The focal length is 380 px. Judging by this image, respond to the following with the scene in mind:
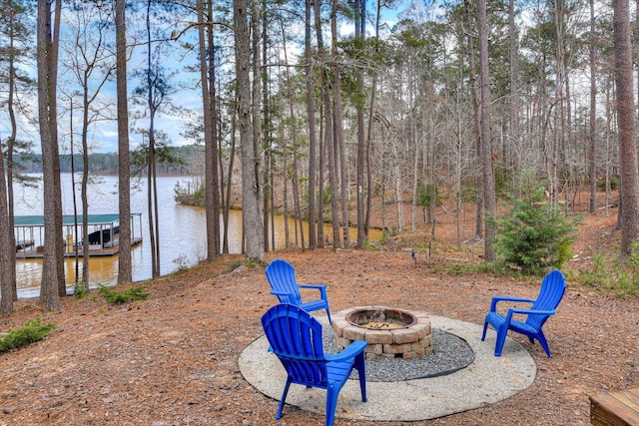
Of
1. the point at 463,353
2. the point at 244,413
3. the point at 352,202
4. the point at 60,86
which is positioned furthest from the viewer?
the point at 352,202

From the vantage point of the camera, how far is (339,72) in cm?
1066

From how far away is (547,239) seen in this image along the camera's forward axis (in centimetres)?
652

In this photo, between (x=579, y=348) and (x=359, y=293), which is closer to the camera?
(x=579, y=348)

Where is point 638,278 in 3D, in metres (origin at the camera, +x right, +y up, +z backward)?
(4.88, -1.01, -5.80)

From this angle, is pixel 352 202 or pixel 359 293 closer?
pixel 359 293

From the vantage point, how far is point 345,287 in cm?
657

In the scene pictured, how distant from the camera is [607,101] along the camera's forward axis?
54.7 ft

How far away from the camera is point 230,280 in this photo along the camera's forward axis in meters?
7.22

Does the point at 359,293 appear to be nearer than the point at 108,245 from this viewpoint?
Yes

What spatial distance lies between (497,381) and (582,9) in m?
13.4

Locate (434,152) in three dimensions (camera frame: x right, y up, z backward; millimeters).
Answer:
(7078, 3738, -23250)

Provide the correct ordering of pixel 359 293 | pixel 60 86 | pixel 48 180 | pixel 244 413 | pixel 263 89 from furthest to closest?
pixel 263 89, pixel 60 86, pixel 48 180, pixel 359 293, pixel 244 413

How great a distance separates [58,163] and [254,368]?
386 inches

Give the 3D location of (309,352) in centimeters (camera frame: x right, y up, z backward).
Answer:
(-7, -89, -241)

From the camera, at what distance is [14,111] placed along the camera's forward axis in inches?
435

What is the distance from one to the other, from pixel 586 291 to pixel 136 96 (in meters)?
13.9

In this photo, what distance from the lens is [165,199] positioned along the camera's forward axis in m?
52.0

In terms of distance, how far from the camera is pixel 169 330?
4.35 m

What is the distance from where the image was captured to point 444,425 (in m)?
2.44

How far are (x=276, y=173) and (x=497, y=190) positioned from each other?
9.60m

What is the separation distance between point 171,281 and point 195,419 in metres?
8.32

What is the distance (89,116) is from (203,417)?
11.7m
